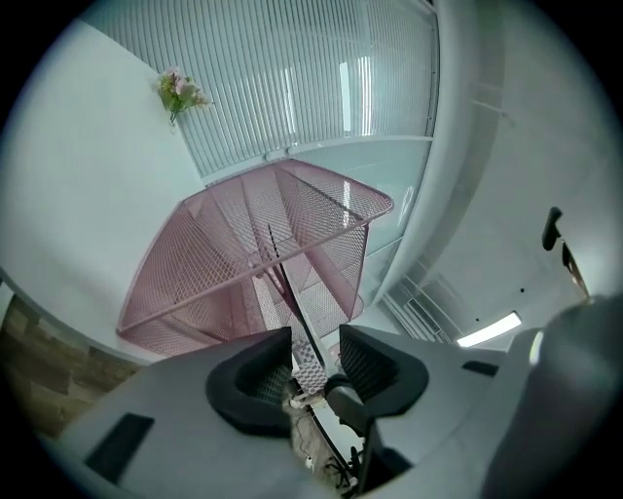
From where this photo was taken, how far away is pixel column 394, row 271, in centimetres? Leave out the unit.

231

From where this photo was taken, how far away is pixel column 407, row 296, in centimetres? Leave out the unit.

296

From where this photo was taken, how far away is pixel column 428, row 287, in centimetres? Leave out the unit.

251

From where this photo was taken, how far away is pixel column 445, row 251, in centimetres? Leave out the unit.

200

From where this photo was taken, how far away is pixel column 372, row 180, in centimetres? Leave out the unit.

88

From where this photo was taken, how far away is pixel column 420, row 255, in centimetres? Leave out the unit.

253

